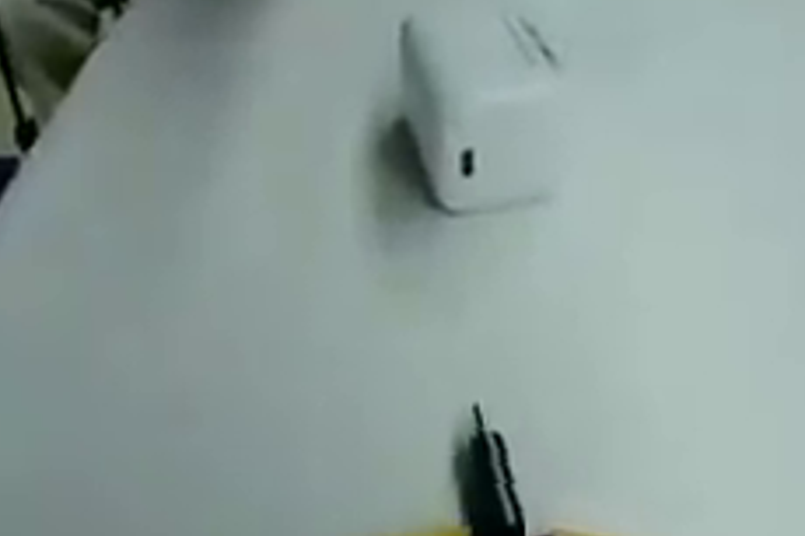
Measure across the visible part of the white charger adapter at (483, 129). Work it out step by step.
Physical size: about 5.0 cm
Opposite edges: (477, 11), (487, 207)
Size in the image = sqrt((487 - 477)^2 + (207 - 11)^2) = 196 px
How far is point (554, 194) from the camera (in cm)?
19.5
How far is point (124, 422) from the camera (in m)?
0.14
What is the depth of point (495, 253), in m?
0.18
